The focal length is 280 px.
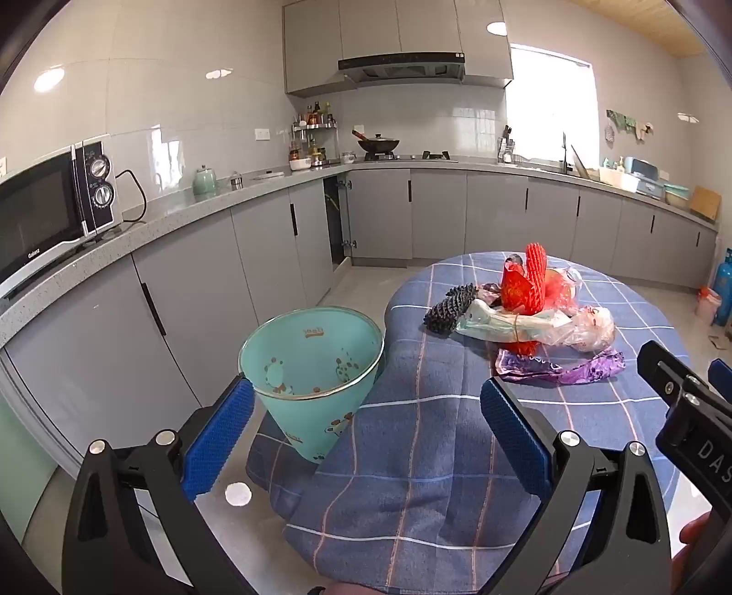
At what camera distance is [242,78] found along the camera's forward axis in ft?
4.233

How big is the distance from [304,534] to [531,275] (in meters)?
0.430

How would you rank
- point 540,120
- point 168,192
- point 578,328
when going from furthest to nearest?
point 540,120, point 168,192, point 578,328

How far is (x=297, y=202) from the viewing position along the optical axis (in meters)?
1.226

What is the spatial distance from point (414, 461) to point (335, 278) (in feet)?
5.416

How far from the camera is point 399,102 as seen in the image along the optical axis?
193.1 centimetres

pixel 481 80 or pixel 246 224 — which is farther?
pixel 481 80

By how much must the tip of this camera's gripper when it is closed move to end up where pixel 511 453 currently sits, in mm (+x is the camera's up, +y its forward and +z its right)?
(-17, -54, 49)

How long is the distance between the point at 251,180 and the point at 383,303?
1.126 metres

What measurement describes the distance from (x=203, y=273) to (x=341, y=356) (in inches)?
19.73

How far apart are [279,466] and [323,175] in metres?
1.394

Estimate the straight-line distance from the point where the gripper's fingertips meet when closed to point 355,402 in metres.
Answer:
0.250

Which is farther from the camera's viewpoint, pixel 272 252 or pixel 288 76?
pixel 288 76

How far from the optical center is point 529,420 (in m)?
0.072

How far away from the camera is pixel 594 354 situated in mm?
306

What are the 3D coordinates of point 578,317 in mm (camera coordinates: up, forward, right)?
(-23, 309, 294)

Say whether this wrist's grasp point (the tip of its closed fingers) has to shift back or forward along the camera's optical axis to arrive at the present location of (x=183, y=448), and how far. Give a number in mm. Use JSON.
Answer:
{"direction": "back", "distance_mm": 71}

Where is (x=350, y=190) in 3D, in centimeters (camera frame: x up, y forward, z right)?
(77.6, 188.0, -11.3)

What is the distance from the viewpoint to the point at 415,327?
396 millimetres

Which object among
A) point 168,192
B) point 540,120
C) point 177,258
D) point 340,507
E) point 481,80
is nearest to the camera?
point 340,507

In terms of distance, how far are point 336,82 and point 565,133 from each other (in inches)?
73.56

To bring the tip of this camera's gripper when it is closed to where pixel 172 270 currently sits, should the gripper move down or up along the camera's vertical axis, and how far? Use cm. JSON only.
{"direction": "up", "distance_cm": 11.4}

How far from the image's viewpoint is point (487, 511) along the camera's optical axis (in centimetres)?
20.4

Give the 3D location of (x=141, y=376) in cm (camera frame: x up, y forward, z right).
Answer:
(-18.3, 50.9, -54.9)

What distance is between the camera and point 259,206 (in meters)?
0.948

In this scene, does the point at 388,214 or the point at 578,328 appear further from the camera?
the point at 388,214

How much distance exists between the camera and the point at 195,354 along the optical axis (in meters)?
0.703
